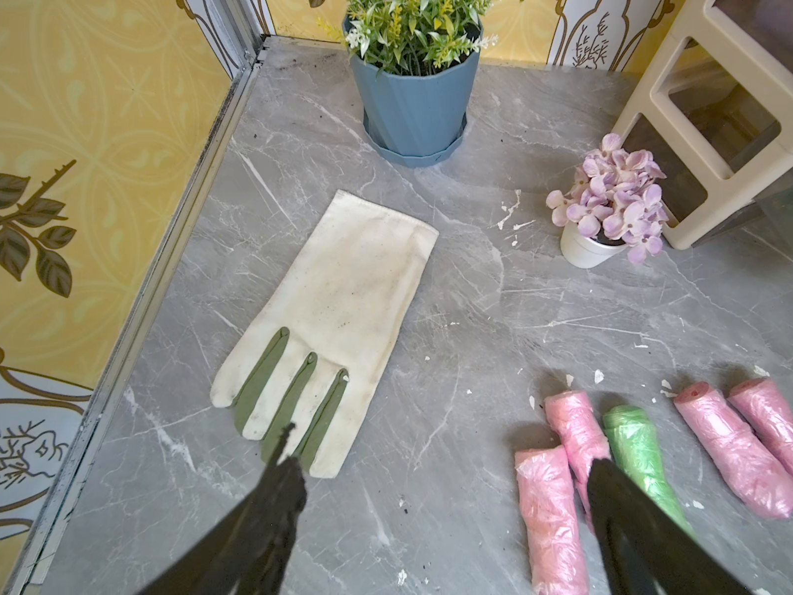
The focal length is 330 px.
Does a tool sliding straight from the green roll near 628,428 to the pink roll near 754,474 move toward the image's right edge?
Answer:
Yes.
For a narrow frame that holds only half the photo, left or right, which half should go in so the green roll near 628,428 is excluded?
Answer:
Left.
